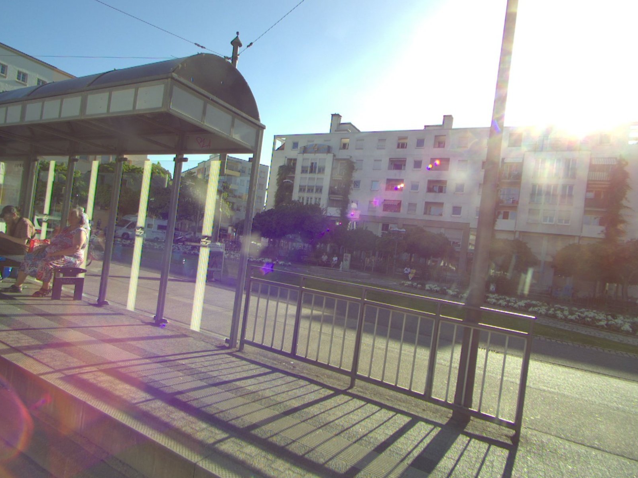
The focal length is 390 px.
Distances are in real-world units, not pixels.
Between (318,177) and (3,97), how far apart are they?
54866 mm

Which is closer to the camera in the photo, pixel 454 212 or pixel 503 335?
pixel 503 335

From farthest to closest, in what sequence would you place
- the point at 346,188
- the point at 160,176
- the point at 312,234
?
the point at 346,188 > the point at 160,176 > the point at 312,234

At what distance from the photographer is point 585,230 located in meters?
43.8

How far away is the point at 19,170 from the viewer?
7123mm

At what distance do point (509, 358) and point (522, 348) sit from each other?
1.48 metres

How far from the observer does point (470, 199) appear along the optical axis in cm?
4991

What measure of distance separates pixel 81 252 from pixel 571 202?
164ft

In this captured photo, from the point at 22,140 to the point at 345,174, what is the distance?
52.1 m

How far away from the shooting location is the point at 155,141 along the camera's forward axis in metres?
5.49

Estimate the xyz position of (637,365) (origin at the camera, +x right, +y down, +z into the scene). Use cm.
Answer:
(652, 251, 839)

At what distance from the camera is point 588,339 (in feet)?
35.3

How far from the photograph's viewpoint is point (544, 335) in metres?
10.7

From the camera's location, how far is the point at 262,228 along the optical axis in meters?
46.0

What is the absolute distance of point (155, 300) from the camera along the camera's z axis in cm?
736

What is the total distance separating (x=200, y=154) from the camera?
4961mm

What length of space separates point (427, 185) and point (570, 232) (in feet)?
54.6

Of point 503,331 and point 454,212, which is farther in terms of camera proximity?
point 454,212

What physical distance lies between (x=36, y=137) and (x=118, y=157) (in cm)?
252

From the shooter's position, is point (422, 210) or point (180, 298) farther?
point (422, 210)

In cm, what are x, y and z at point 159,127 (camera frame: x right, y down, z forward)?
(-202, -136, 490)

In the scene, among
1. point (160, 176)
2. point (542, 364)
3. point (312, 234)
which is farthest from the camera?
point (160, 176)

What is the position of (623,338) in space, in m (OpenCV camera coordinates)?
(8.92, 2.82, 11.98)
